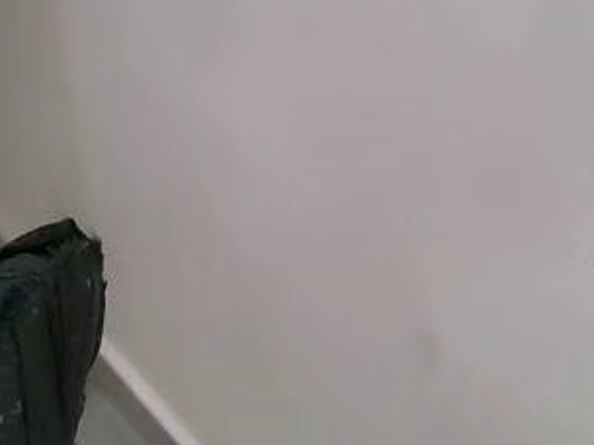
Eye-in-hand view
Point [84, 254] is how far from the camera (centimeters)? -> About 10.1 cm.
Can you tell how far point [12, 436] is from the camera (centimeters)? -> About 7.6 cm.
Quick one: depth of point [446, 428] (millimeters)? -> About 524 mm.
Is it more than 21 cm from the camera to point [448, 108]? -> Yes.
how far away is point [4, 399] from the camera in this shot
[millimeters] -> About 74 mm.
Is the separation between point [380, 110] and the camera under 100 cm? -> Yes.
